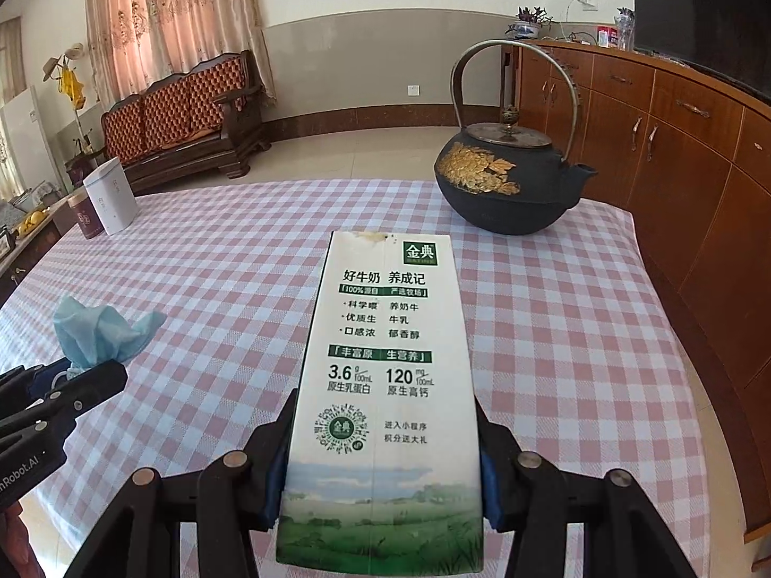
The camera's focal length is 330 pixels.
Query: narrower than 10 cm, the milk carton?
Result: Yep
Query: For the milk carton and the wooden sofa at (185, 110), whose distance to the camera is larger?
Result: Looks like the wooden sofa.
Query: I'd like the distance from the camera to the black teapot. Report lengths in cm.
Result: The black teapot sits about 24.2 cm away.
